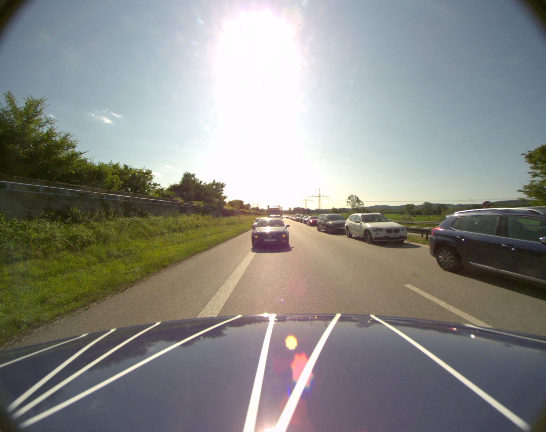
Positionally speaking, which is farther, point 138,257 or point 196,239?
point 196,239

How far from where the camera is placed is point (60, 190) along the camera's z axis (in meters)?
7.74

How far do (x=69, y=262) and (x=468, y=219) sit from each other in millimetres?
11342

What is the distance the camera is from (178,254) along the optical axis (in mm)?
8917

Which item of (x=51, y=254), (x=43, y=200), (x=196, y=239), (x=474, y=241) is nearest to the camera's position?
(x=474, y=241)

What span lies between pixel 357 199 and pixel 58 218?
6836 centimetres

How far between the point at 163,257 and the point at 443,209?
3383 cm

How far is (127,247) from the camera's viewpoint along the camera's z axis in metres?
8.52

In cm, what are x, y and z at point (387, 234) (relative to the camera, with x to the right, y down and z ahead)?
(538, 79, 912)

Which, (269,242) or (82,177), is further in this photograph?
(82,177)

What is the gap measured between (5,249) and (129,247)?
3.41 meters

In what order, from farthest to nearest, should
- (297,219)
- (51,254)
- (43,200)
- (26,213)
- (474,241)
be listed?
1. (297,219)
2. (43,200)
3. (26,213)
4. (51,254)
5. (474,241)

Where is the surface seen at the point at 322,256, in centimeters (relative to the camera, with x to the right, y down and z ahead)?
(191, 151, 756)

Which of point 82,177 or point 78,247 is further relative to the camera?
point 82,177

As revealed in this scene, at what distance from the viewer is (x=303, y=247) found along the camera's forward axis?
9.76 meters

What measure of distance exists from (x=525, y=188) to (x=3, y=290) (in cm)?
3238

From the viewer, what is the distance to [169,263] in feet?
22.5

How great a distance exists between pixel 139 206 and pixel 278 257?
10.1 meters

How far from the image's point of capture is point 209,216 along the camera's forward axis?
75.1ft

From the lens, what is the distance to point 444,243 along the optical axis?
16.0 ft

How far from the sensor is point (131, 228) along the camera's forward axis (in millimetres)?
10126

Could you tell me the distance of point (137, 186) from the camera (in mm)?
13744

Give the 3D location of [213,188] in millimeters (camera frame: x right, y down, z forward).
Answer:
(-9488, -4722, 30178)
